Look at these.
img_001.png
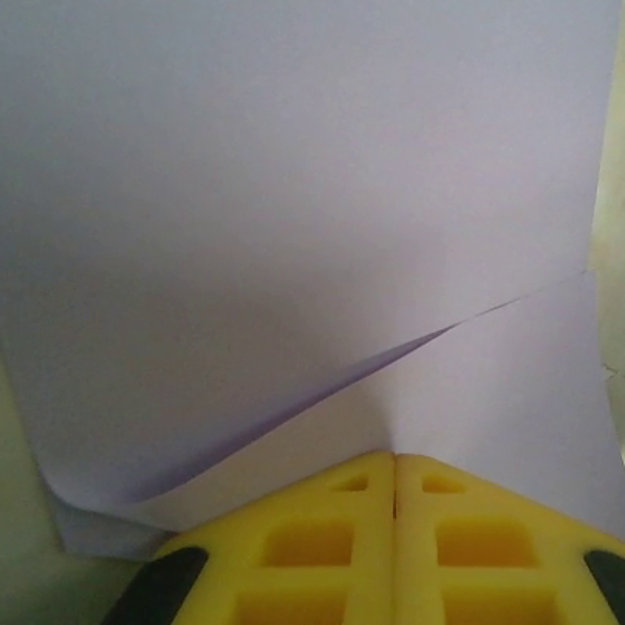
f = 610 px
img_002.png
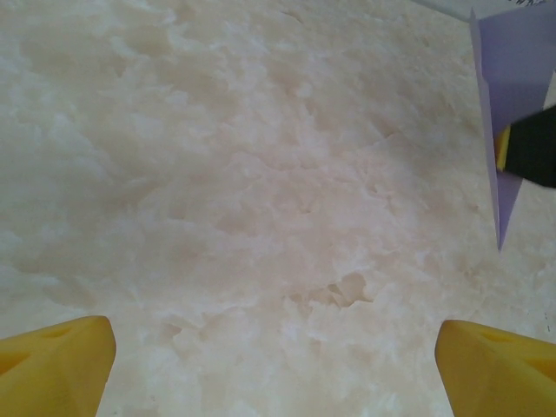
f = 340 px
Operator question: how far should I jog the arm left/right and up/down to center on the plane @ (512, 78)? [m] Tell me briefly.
The offset is 0.19 m right and 0.05 m up.
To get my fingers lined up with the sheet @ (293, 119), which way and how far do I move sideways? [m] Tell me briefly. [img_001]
Close to 0.01 m left.
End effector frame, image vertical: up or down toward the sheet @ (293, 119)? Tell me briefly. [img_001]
Up.
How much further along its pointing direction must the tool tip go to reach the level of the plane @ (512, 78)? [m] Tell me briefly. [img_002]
Around 0.22 m forward.
